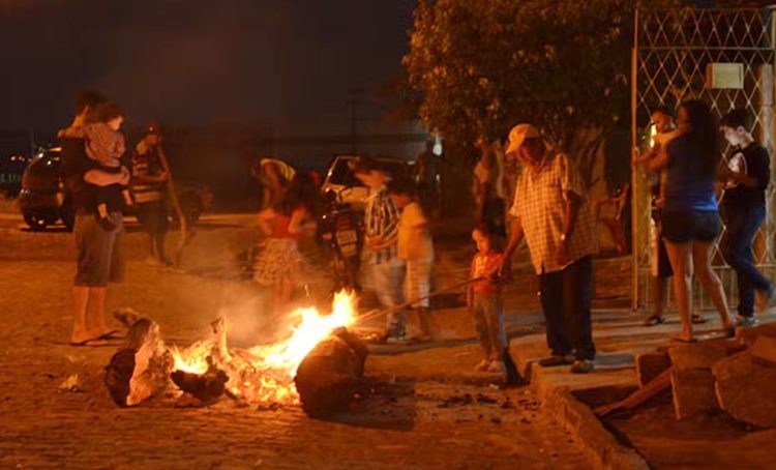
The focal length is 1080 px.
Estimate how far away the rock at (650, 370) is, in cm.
757.0
